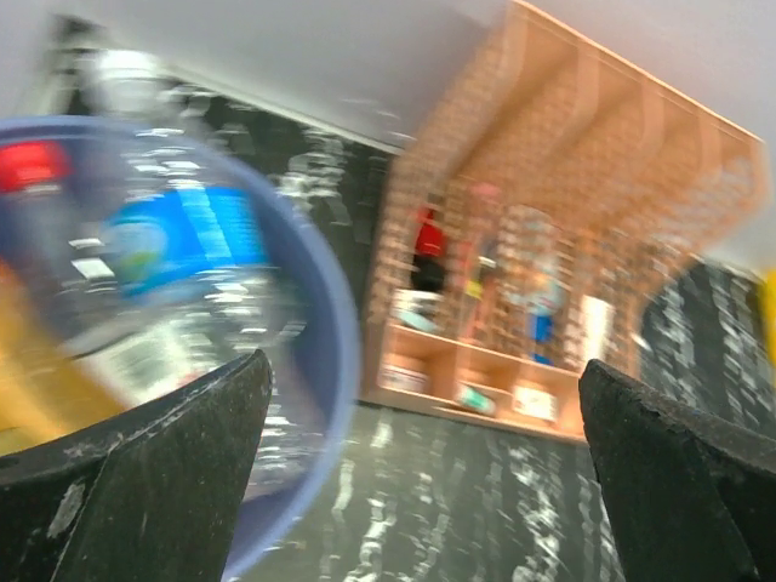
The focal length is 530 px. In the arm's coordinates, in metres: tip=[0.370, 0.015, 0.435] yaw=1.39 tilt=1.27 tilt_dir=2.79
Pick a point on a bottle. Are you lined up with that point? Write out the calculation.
Bottle: at (11, 397)
Where the gripper would land if lowered vertically: (292, 417)
Gap right in the image ≈ -0.121 m
Gap up in the image ≈ 0.002 m
Image right, in the arm's axes = (cos(yaw), sin(yaw)) = (cos(1.39), sin(1.39)) = (0.180, 0.984)
Image up, in the arm's axes = (-sin(yaw), cos(yaw)) = (-0.984, 0.180)
Move = gap right × image right + gap up × image up = -0.121 × (0.180, 0.984) + 0.002 × (-0.984, 0.180) = (-0.024, -0.119) m
New position = tip + move = (0.370, 0.015) + (-0.024, -0.119) = (0.346, -0.104) m
Length of the move = √((-0.024)² + (-0.119)²) = 0.121 m
Lined up (within 0.02 m)? 0.121 ≥ 0.02, so no
